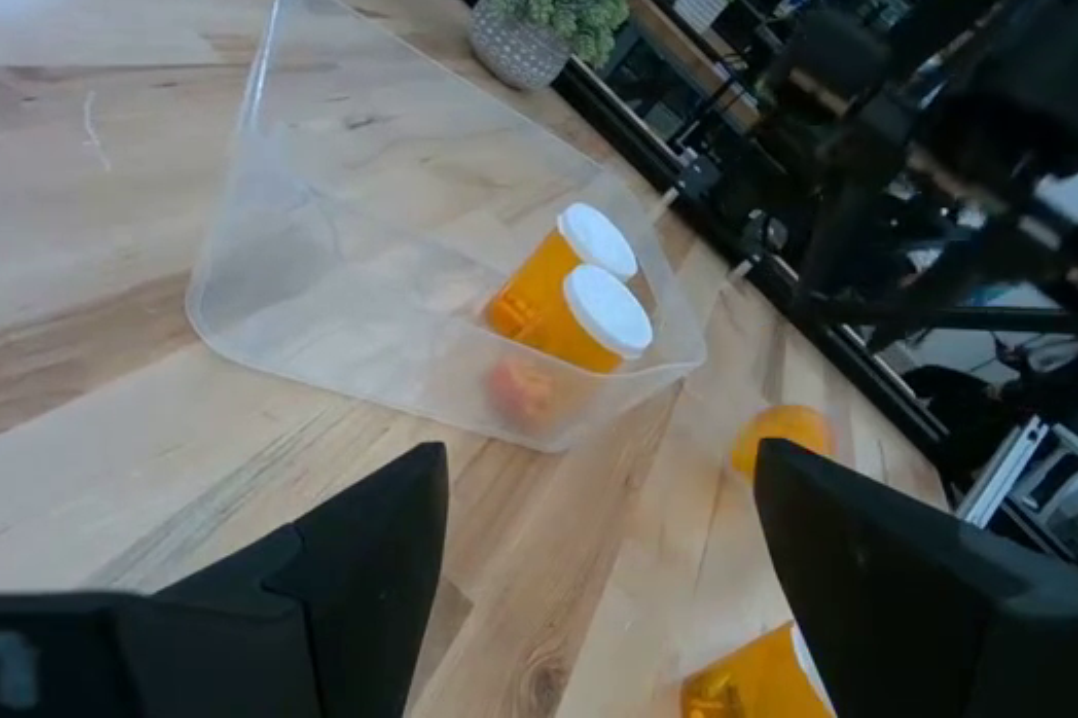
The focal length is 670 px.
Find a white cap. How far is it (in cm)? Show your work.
Position in the image: (609, 313)
Opposite edges: (569, 273), (645, 349)
Apparent size = √((645 − 569)² + (349 − 273)²) = 107 px
Actual size ≈ 4.4 cm
Depth = focal length × actual size ÷ apparent size = 670 × 4.4 ÷ 107 = 27.6 cm
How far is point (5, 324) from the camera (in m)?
0.187
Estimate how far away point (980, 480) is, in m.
0.666
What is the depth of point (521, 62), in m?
0.583
